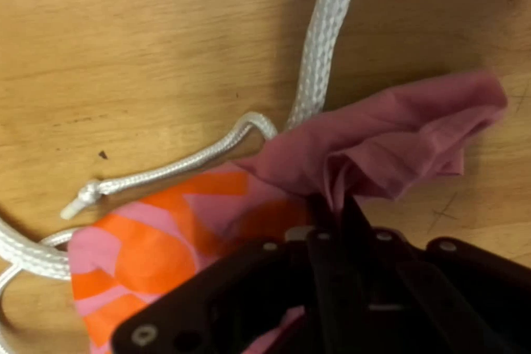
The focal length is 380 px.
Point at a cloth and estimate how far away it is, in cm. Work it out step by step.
Position in the image: (385, 143)
Edge pixels: (74, 300), (499, 84)
Size in pixels = √((499 - 74)² + (300 - 84)²) = 477 px
True size ≈ 20.6 cm
Depth = focal length · true size / size in pixels = 380 · 20.6 / 477 = 16.4 cm
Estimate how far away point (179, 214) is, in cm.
16.2
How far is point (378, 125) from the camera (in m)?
0.161
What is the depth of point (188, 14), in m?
0.168
